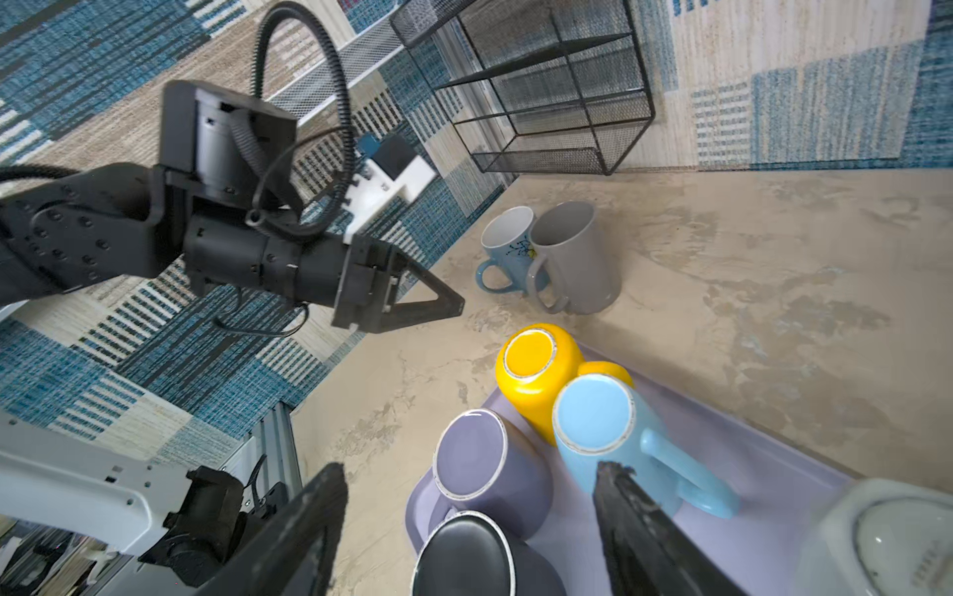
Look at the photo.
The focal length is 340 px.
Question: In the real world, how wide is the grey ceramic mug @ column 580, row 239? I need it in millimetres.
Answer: 94 millimetres

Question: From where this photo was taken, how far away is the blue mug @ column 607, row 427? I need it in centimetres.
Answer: 22.1 centimetres

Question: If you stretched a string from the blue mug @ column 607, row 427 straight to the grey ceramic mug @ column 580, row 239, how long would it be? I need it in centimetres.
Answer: 19.9 centimetres

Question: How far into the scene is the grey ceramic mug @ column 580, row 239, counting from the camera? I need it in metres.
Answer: 0.362 metres

